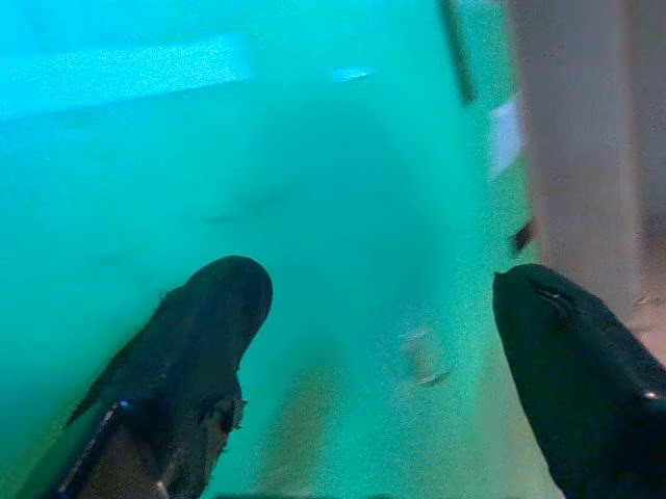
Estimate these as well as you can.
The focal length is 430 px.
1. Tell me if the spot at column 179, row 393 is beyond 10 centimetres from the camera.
No
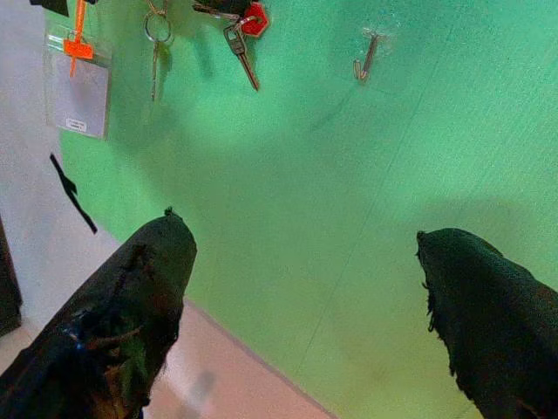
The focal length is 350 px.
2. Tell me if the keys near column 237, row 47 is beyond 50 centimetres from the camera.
No
